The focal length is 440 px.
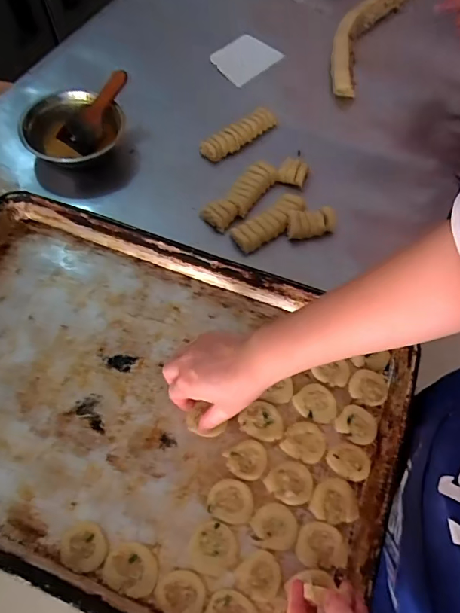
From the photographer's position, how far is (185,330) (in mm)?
585

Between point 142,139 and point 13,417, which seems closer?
point 13,417

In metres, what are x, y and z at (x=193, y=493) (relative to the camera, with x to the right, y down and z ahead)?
(-0.041, 0.209, 0.492)

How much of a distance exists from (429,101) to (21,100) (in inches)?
30.38

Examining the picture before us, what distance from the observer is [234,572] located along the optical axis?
1.484ft

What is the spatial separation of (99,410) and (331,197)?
471 mm

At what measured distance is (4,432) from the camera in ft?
1.699

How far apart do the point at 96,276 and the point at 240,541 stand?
0.384 m

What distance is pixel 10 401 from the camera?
1.752ft

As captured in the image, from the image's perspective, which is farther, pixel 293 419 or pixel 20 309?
pixel 20 309

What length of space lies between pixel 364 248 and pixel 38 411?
51.1 centimetres

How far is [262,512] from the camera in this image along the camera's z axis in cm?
47.8

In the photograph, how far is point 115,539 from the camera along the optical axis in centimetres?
46.7

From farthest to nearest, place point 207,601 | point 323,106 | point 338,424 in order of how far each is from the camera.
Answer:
1. point 323,106
2. point 338,424
3. point 207,601

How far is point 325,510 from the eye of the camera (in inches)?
18.92

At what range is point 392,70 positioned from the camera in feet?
2.835

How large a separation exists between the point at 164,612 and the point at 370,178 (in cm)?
68.0

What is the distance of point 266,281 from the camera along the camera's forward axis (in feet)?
1.887

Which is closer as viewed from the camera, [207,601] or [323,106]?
[207,601]

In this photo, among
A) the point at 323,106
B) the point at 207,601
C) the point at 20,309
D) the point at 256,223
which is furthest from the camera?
the point at 323,106

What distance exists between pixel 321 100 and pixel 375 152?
152 mm

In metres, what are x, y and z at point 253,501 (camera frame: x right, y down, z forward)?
(0.026, 0.214, 0.485)

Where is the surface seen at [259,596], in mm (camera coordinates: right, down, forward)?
(30, 291, 442)
